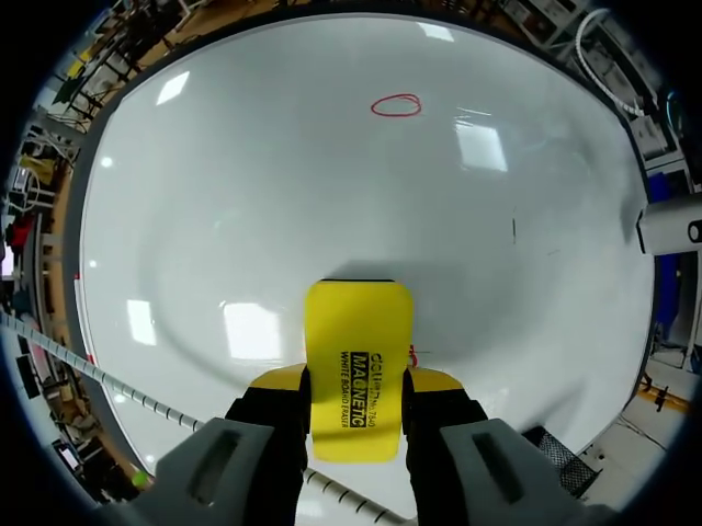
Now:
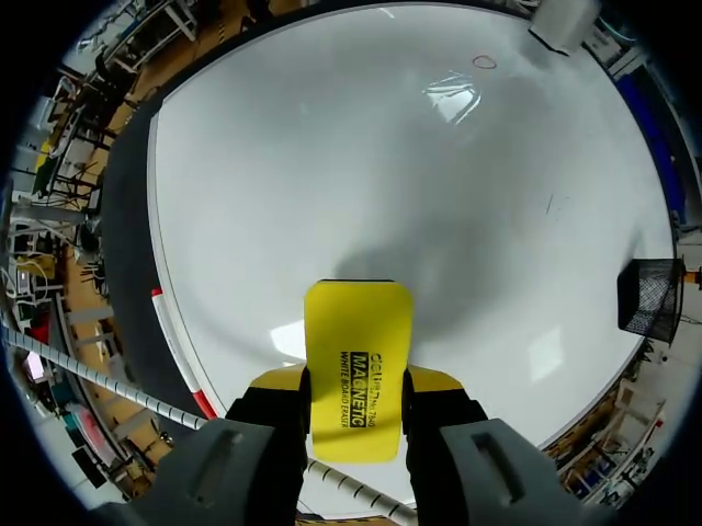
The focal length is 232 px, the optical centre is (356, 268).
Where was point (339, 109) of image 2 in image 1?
[174, 175]
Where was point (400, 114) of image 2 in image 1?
[210, 192]
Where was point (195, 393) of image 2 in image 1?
[89, 356]
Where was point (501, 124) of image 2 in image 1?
[339, 219]
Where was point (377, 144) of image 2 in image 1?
[179, 227]
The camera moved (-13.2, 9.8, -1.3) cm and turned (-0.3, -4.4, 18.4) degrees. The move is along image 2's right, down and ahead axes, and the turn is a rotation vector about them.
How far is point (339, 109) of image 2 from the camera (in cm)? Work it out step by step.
In image 1: (174, 175)
Lens distortion: too large to triangulate
Depth by eye ~ 14.9 cm
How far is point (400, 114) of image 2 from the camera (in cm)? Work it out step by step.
In image 1: (210, 192)
Lens distortion: too large to triangulate
Depth by eye ~ 14.6 cm
